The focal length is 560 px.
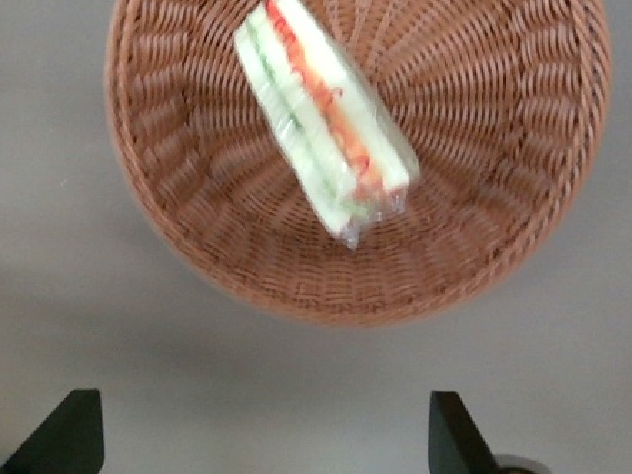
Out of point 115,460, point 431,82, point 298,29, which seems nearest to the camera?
point 298,29

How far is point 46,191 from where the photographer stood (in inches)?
16.37

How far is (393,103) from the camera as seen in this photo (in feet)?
1.185

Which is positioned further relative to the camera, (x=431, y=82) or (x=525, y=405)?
(x=525, y=405)

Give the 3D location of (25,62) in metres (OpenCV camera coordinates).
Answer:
(-0.201, -0.121, 0.376)

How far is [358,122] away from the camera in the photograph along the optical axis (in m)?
0.276

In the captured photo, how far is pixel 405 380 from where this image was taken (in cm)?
47.0

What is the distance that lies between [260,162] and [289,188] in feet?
0.089

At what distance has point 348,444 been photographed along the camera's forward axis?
19.77 inches

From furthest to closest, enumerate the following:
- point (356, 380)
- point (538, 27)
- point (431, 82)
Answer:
point (356, 380) > point (431, 82) > point (538, 27)

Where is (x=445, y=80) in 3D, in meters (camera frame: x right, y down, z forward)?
(0.083, -0.100, 0.353)

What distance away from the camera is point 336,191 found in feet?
0.886

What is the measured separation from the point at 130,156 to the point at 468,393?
33.0cm

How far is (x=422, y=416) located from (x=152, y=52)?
1.187ft

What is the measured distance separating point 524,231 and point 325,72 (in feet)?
0.535

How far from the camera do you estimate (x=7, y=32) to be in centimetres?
36.8

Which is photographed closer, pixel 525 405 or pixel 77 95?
pixel 77 95

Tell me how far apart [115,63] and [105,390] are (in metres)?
0.301

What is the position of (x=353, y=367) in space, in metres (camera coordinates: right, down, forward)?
(0.031, 0.108, 0.467)

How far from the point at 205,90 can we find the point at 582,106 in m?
0.232

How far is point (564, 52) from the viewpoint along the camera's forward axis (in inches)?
12.42

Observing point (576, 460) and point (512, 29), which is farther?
point (576, 460)

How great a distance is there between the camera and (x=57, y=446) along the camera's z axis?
0.401ft
